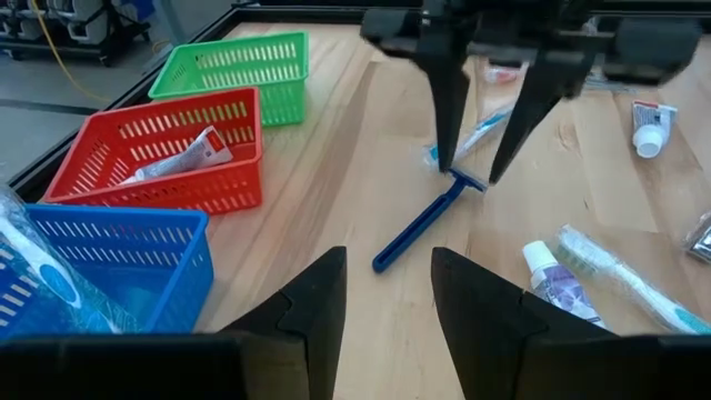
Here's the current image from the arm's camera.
> Within the frame, could more equal-width items be lined up side by side to the right of the blue basket at <137, 249> than to its left?
a: yes
b: no
a
> Suppose a hand presses on the camera-view right side of the white toothpaste tube at <206, 153> and shoves it sideways; will the white toothpaste tube at <206, 153> go away from the gripper or toward the gripper?
a: toward the gripper
b: away from the gripper
b
